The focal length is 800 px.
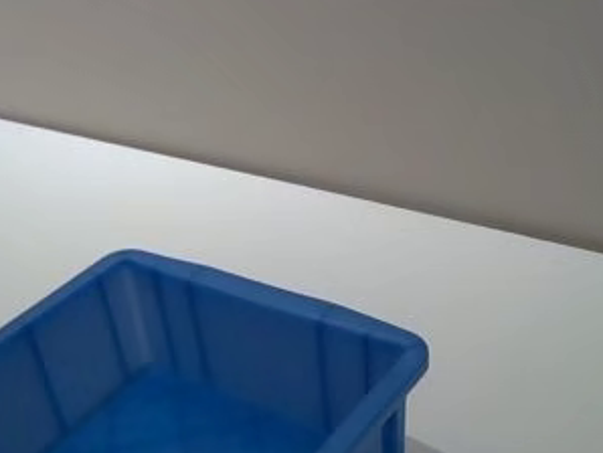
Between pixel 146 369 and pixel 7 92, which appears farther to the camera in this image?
pixel 7 92

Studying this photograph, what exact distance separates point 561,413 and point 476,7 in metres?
0.25

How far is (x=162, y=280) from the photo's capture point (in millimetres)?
392

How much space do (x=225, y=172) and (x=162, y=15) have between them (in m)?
0.12

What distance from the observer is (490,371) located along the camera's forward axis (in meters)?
0.41

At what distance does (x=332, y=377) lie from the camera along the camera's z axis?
13.97 inches

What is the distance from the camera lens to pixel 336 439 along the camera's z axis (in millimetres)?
280

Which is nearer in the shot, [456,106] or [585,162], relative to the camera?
[585,162]

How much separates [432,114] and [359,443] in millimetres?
303

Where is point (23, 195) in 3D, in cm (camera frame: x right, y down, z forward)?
(-21.8, -2.4, 63.3)

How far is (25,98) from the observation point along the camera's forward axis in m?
0.75

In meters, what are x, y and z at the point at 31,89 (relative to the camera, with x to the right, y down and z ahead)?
(-0.245, -0.122, 0.741)

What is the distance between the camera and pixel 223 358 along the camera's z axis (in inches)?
15.52

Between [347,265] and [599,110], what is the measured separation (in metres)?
0.18

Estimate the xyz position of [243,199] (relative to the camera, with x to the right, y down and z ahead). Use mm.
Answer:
(-43, -19, 597)

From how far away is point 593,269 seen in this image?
0.48 meters

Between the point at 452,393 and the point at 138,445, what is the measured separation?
0.523 ft

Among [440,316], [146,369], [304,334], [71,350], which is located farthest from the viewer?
[440,316]

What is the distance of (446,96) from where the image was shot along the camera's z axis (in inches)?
20.73

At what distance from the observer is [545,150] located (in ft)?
1.66

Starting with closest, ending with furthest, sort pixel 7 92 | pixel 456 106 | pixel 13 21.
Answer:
1. pixel 456 106
2. pixel 13 21
3. pixel 7 92

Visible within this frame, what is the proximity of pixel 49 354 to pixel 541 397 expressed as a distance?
0.793 feet

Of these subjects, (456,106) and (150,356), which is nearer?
(150,356)
